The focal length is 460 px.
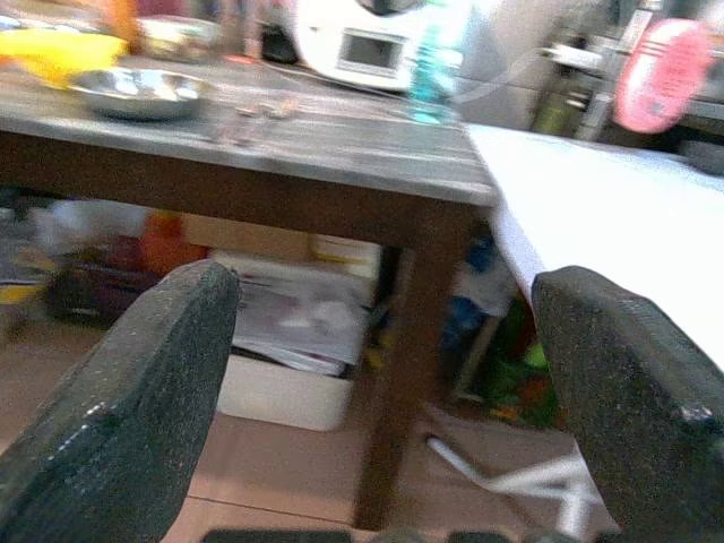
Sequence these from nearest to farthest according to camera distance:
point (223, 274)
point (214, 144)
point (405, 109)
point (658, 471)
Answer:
1. point (658, 471)
2. point (223, 274)
3. point (214, 144)
4. point (405, 109)

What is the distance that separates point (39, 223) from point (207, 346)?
1.278 m

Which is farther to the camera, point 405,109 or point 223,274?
point 405,109

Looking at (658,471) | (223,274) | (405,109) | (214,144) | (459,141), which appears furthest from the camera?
(405,109)

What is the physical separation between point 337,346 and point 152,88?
558 mm

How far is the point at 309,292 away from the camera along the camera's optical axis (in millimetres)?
1038

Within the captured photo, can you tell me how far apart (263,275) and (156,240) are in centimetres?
29.5

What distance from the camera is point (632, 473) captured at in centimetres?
6.9

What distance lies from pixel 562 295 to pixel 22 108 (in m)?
0.624

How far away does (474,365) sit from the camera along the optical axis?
3.517 feet

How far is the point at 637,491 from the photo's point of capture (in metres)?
0.068

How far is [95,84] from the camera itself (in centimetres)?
56.9

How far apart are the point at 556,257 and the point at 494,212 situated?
14.2 centimetres

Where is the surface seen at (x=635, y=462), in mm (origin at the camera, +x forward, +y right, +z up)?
(68, 42, -30)

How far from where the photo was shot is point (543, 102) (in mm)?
985

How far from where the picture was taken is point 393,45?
0.814 metres

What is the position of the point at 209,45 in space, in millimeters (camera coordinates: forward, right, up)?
(896, -288, 426)

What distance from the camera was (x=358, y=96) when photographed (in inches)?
31.27

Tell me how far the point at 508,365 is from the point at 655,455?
3.259 feet

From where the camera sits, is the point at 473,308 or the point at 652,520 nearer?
the point at 652,520

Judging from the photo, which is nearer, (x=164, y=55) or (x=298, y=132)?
(x=298, y=132)

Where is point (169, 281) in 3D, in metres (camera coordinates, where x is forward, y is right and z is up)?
(0.085, -0.035, -0.003)

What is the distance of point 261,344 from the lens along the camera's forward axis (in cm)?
91.0
